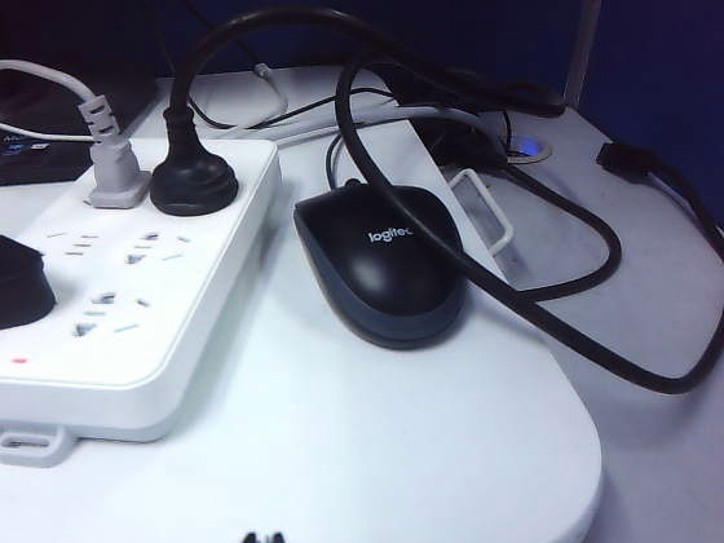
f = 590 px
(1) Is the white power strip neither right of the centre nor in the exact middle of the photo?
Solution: yes
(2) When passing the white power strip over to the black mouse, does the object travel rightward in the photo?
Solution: yes
